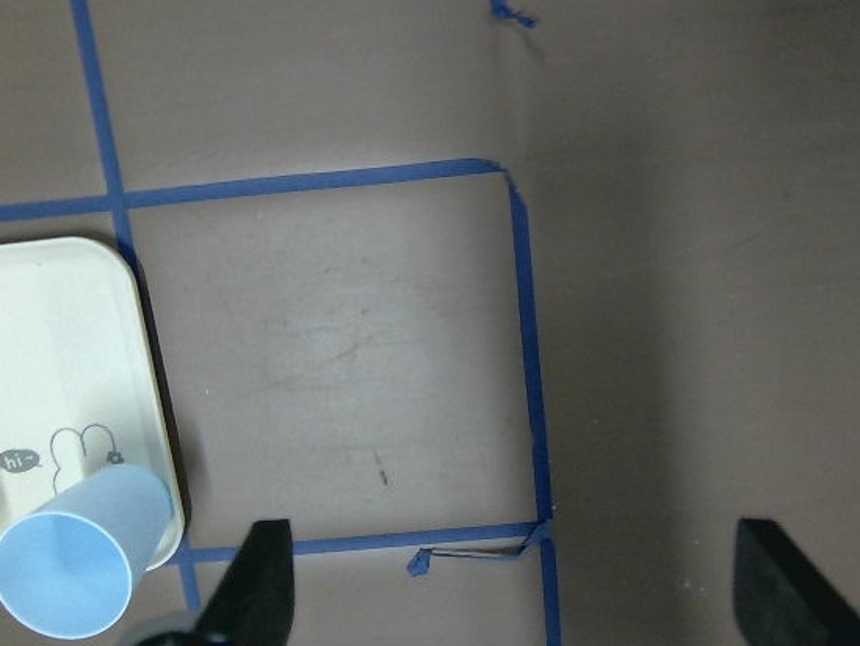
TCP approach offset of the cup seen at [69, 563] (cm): 26.3
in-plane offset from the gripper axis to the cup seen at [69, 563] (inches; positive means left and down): [+10.0, +5.9]
